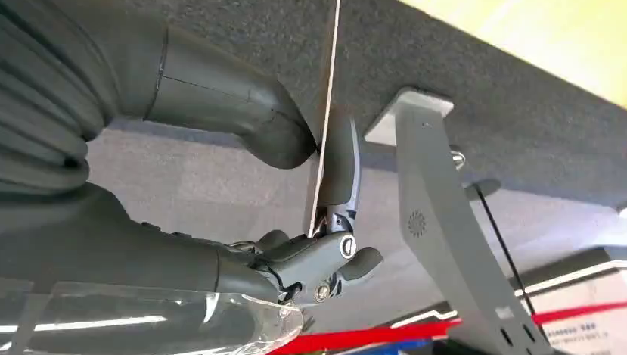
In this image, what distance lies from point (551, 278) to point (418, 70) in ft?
16.470

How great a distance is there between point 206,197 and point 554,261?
519.9cm

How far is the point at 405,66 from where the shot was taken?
49.19 inches

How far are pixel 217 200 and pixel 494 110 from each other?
1509 mm

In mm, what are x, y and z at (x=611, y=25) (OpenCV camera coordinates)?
(237, -121, 259)

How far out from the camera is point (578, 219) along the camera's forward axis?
324.9 cm

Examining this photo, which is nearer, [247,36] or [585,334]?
[247,36]

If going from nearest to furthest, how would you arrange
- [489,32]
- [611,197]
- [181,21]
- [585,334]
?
[489,32] < [181,21] < [611,197] < [585,334]

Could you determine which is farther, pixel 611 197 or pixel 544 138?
pixel 611 197

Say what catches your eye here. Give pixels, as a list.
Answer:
- card (326,124)

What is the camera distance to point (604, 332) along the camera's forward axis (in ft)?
13.796

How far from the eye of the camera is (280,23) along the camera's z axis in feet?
3.419

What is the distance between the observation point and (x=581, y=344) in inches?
172.42

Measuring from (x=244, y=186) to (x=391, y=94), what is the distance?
904 mm

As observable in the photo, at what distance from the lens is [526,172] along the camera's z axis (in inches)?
86.04

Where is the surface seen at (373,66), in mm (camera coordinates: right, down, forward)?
(224, -413, 1224)

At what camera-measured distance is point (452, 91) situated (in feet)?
4.624

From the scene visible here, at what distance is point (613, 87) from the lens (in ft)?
1.052
